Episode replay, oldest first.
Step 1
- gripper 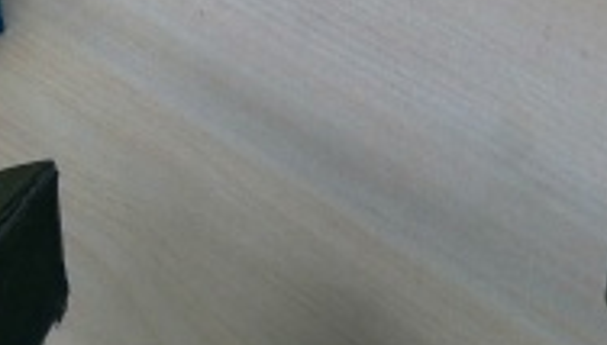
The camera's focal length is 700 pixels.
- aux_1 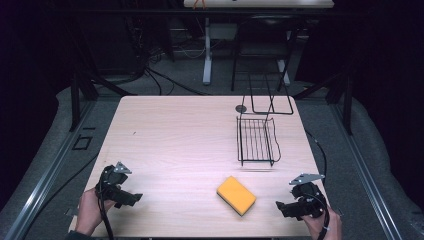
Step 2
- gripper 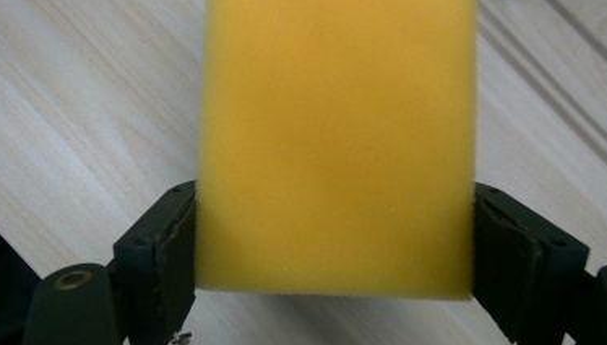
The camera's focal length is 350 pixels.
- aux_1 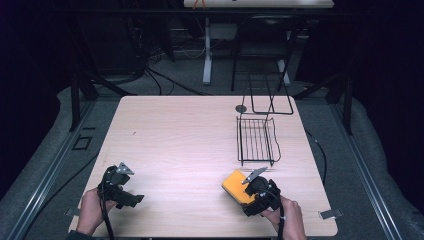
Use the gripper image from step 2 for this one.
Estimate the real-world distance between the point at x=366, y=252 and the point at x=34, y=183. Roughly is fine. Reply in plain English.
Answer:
From the point at x=366, y=252 to the point at x=34, y=183 it is 14 cm.
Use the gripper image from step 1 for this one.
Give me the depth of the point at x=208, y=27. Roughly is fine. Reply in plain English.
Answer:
The z-distance from the camera to the point at x=208, y=27 is 16 cm.
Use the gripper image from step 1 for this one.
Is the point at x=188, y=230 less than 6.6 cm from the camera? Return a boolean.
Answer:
false
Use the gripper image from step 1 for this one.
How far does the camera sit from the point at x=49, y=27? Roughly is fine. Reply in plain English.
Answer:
The camera is separated from the point at x=49, y=27 by 16 cm.
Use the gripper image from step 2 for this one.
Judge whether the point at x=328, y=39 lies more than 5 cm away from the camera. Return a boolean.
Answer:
true
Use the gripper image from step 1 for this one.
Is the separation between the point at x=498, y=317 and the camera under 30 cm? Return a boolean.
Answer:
true
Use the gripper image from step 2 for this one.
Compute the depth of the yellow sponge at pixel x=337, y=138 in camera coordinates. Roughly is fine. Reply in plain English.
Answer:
The yellow sponge at pixel x=337, y=138 is at a depth of 8 cm.
